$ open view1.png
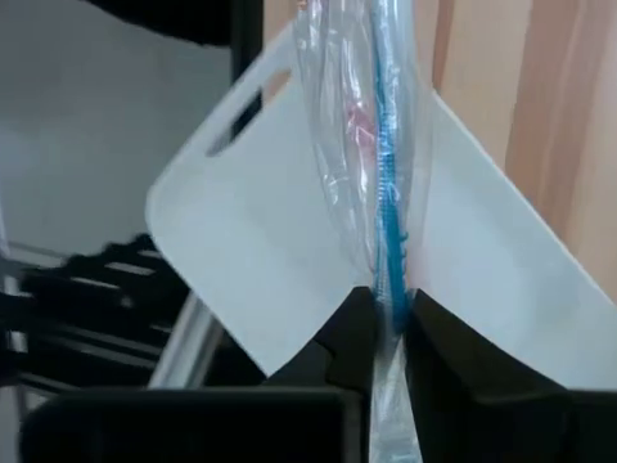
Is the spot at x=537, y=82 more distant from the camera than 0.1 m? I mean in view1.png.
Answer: Yes.
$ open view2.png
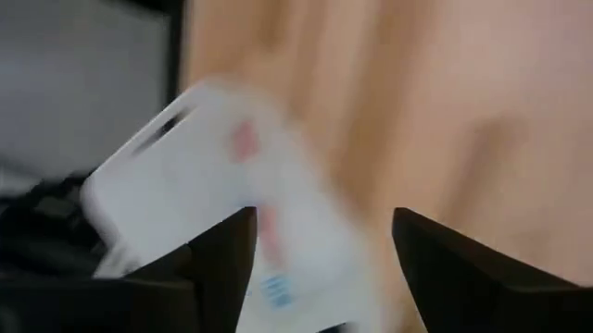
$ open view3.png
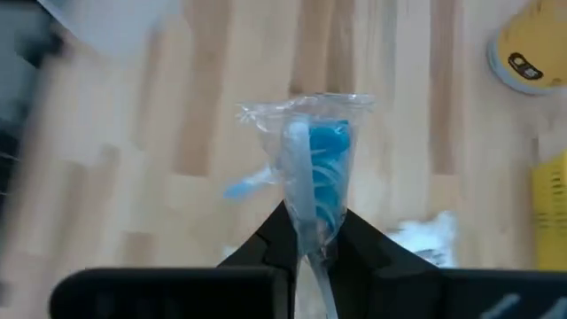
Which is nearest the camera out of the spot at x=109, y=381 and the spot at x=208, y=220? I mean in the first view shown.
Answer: The spot at x=208, y=220.
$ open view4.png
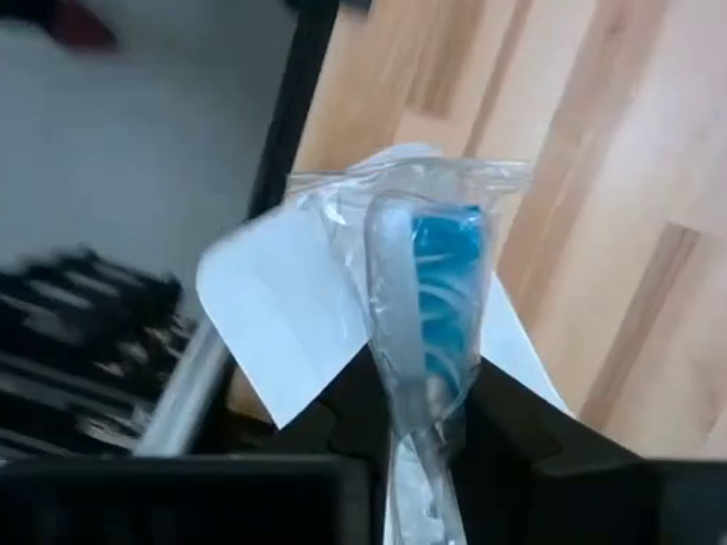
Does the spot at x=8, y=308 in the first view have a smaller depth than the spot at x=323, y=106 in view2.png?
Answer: No.
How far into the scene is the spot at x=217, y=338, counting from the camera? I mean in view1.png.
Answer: ~0.243 m.
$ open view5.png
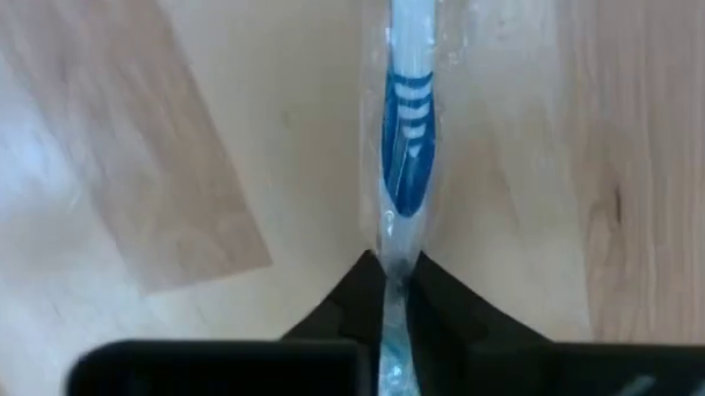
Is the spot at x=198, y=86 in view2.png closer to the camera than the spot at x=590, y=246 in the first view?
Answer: No.
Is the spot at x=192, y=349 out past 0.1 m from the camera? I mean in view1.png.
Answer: Yes.
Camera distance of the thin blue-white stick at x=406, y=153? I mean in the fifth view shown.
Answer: ~0.091 m.
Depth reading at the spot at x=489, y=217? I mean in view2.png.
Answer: ~0.224 m.
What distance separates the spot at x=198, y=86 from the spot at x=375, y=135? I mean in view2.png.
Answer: ~0.148 m.
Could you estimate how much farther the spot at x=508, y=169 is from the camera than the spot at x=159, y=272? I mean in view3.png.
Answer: ~0.304 m.
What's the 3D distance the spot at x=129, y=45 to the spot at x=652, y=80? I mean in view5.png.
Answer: ~0.123 m.
